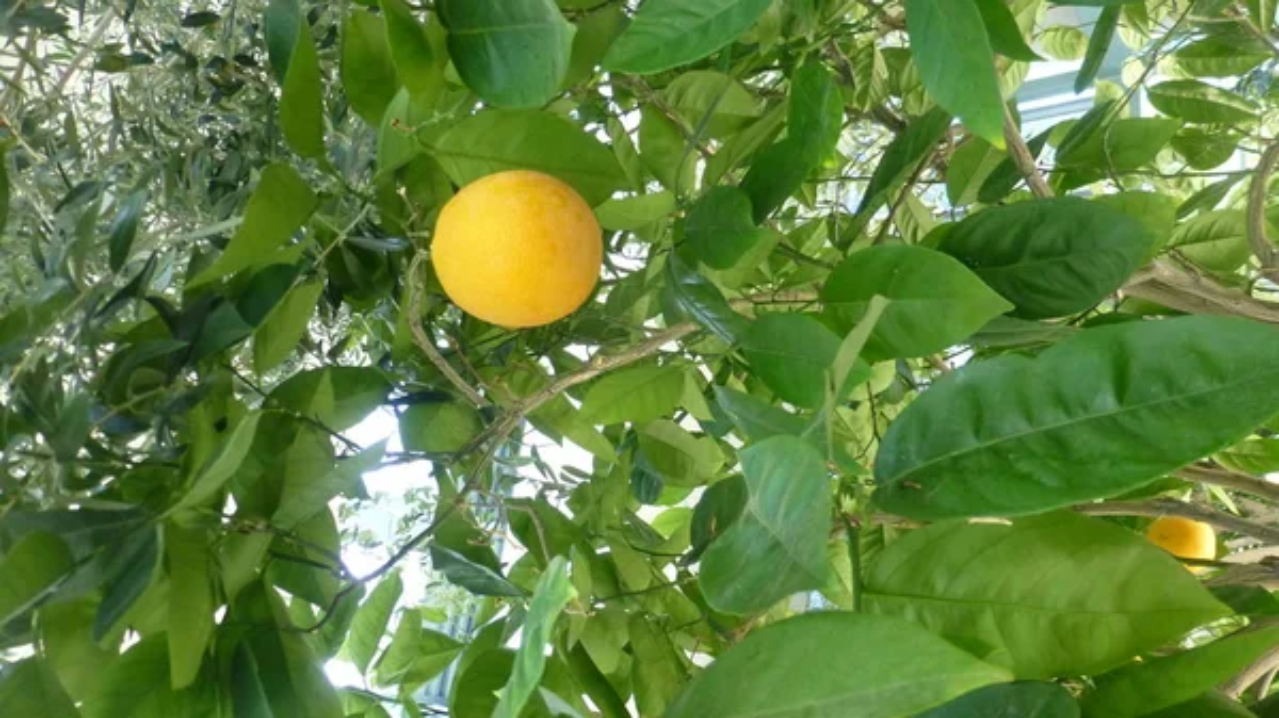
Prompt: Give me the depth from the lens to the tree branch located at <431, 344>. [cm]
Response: 79.2 cm

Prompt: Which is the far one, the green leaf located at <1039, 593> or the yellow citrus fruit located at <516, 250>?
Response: The yellow citrus fruit

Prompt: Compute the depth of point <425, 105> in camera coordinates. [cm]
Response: 67.4 cm

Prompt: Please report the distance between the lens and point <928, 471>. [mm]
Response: 585 mm

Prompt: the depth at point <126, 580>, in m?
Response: 0.638 m

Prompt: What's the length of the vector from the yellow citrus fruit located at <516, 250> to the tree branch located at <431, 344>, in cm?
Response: 10.6 cm

